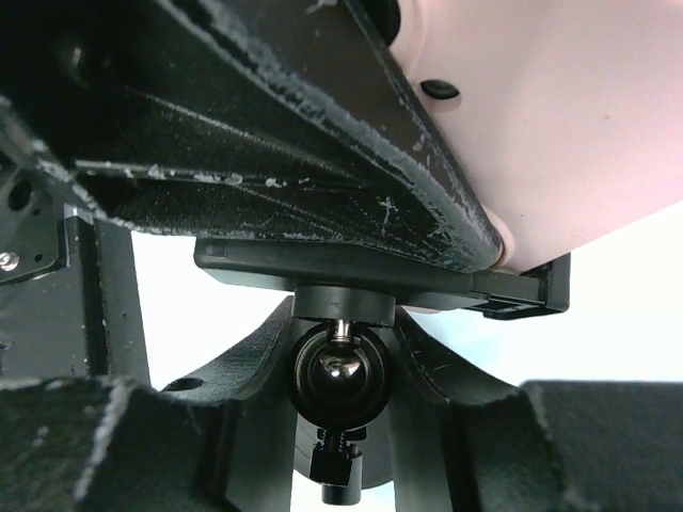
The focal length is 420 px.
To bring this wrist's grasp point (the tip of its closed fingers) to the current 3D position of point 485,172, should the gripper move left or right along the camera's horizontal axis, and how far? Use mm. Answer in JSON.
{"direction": "right", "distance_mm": 26}

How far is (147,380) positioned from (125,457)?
0.942 ft

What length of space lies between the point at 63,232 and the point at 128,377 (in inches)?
5.04

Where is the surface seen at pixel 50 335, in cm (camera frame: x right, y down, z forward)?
(-21.1, 5.4, 29.4)

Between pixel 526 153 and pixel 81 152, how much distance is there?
0.069 m

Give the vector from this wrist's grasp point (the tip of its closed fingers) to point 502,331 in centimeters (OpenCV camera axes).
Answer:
(10.4, 3.1, 12.6)

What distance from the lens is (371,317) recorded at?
10.5 cm

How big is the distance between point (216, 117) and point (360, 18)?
27 millimetres

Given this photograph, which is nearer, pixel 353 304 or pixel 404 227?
pixel 404 227

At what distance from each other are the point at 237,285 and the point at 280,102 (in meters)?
0.067

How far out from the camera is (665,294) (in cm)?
27.5

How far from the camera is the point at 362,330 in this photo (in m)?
0.108

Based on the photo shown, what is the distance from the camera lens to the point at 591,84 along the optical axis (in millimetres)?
54

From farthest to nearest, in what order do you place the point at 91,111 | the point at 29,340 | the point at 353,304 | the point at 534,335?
the point at 29,340
the point at 534,335
the point at 353,304
the point at 91,111

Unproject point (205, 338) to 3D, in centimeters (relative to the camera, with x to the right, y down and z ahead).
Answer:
(-9.8, 5.5, 28.9)

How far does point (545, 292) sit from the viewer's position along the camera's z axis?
10.5 centimetres

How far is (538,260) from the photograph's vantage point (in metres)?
0.094

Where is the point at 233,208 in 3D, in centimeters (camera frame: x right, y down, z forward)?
(-2.2, -1.0, 8.3)

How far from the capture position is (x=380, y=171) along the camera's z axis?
6.4 centimetres

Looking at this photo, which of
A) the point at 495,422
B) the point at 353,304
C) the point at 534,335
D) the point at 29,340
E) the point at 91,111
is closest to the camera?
the point at 495,422

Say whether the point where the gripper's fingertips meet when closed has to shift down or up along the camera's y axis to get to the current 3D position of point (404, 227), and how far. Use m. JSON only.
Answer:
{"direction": "up", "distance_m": 0.023}

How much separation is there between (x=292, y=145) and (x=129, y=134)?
2.5 cm

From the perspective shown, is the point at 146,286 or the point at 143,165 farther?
the point at 146,286

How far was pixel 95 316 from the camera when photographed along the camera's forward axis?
303 mm

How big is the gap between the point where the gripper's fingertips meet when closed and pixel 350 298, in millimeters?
47

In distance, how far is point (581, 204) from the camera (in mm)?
73

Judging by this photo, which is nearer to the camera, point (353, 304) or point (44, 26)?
point (44, 26)
